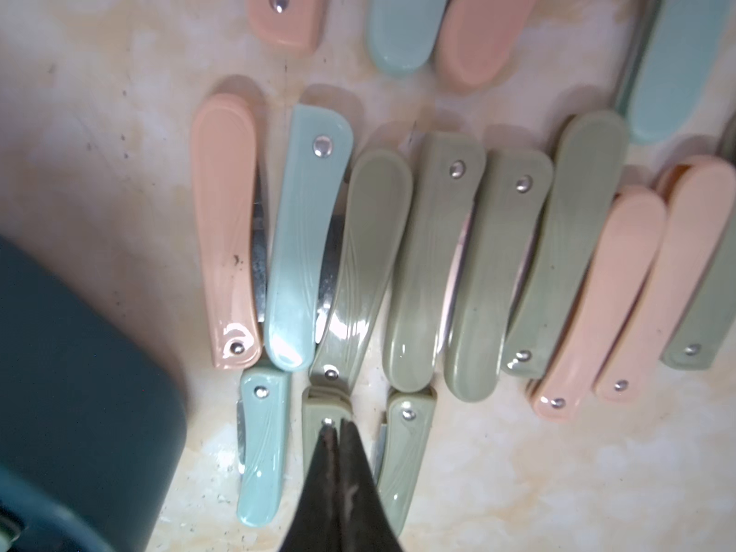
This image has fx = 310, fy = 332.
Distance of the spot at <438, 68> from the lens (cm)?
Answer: 9.9
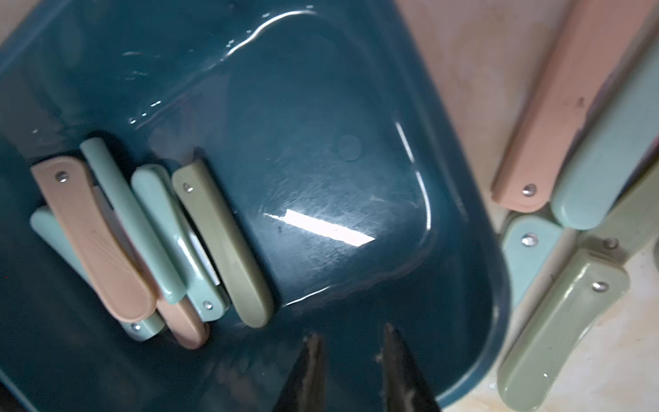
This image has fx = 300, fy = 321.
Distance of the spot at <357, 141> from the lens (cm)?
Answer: 14.3
